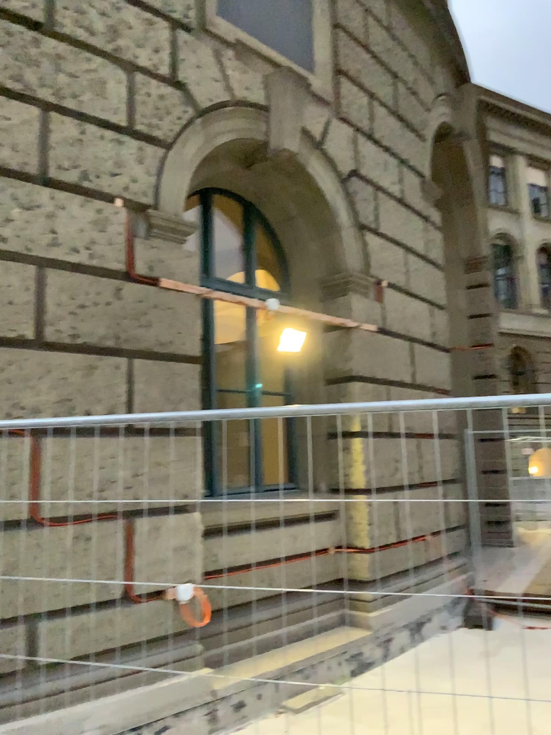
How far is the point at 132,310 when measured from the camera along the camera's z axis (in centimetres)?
400

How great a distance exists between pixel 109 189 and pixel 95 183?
0.10 meters

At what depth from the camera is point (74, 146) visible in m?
3.92

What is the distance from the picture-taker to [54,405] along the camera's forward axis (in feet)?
11.7

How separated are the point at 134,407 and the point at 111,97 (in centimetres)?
211

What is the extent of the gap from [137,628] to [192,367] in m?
1.70

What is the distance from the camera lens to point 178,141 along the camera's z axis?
4465mm

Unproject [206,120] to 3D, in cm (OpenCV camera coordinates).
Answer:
(-52, -184, 470)

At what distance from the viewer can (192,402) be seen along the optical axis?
4.32 metres

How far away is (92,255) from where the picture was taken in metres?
3.87

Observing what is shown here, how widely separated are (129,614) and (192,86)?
3.72 m

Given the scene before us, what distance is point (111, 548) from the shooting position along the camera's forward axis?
3.59m

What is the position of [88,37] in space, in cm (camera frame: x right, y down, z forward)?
(-124, -215, 407)

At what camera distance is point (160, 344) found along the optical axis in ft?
13.5

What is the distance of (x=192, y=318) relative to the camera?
4.34 m

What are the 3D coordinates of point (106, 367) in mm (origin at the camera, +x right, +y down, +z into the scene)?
(-1054, 50, 3828)
